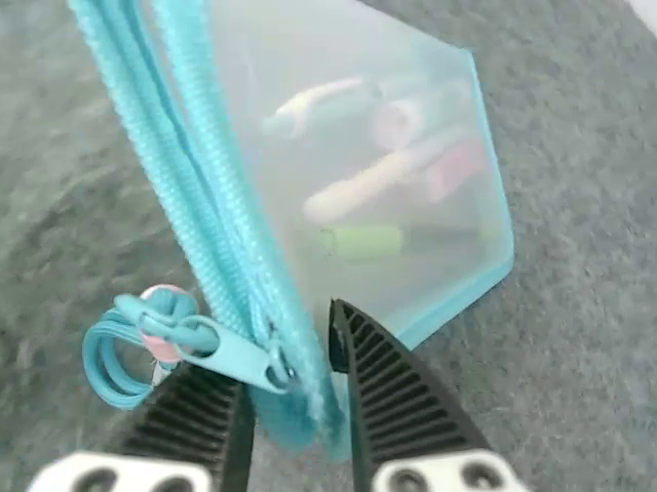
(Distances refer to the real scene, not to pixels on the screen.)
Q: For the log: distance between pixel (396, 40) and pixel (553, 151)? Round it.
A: 11 cm.
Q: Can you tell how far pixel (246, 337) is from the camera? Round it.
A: 11 cm.
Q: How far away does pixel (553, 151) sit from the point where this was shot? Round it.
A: 27 cm.
